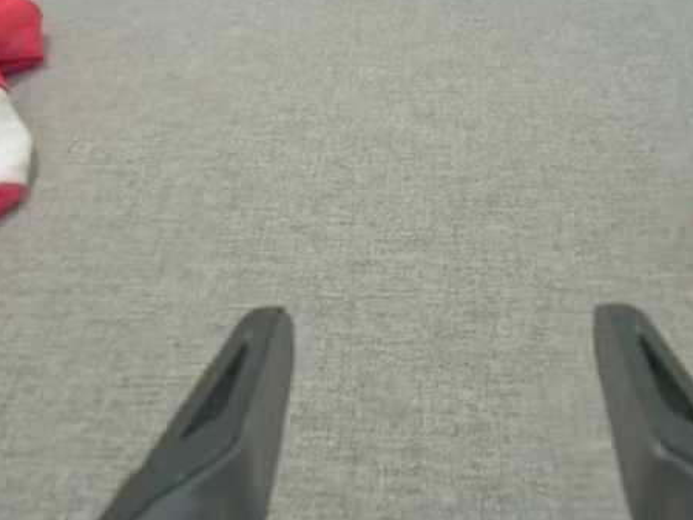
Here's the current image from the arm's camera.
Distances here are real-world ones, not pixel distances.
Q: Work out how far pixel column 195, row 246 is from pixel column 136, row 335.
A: about 1.3 inches
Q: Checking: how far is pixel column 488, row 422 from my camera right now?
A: about 6.5 inches
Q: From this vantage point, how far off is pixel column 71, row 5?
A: about 14.2 inches
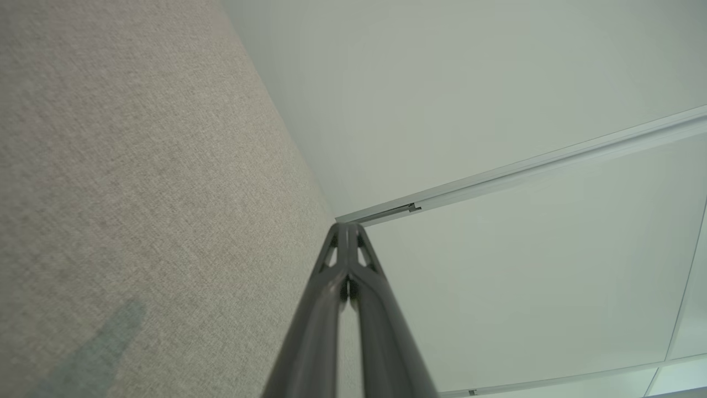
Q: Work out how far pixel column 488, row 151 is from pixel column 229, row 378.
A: about 25.4 inches
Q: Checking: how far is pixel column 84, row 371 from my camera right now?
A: about 4.0 inches
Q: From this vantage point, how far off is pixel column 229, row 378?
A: about 6.2 inches
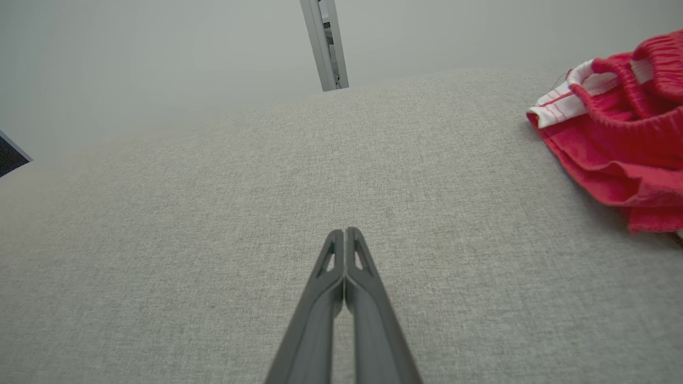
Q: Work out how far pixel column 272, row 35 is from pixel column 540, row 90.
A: about 21.0 inches
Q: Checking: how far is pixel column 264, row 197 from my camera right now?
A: about 8.0 inches
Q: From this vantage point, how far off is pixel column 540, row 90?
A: about 10.0 inches
